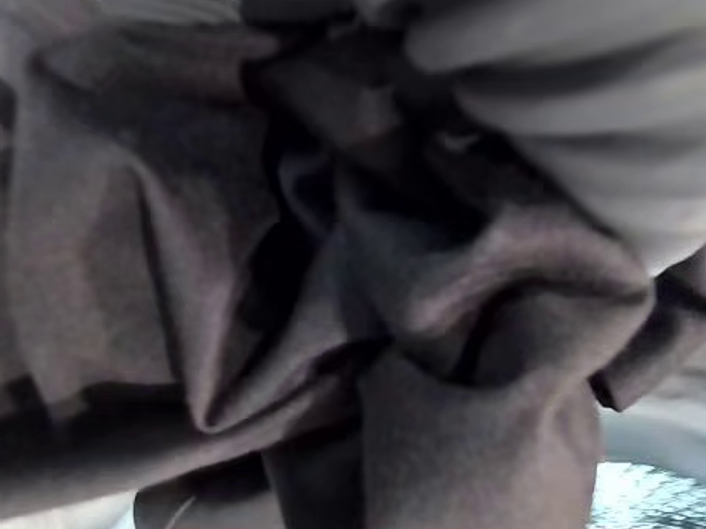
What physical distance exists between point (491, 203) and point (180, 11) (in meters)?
0.058

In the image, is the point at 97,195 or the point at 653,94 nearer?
the point at 653,94

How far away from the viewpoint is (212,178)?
2.85 inches

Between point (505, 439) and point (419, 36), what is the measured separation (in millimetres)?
54

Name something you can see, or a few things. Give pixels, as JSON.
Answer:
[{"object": "dark cloth", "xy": [315, 312]}]

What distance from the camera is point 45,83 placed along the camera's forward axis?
75 mm

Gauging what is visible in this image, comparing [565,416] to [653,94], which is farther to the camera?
[565,416]

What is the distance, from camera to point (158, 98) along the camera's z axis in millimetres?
74

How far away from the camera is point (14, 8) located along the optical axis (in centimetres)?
9.7

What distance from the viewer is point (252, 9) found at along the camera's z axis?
0.072 metres

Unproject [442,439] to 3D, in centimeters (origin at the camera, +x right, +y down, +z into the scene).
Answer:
(1.2, 2.4, 6.4)

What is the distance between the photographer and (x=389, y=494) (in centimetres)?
6.6

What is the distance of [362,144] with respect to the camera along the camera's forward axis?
72mm

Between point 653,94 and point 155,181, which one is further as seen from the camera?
point 155,181

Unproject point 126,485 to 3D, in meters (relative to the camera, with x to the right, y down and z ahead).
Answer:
(-0.035, 0.034, 0.072)

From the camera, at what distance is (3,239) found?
78 millimetres

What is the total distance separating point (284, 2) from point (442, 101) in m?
0.026

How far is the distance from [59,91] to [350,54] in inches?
1.70
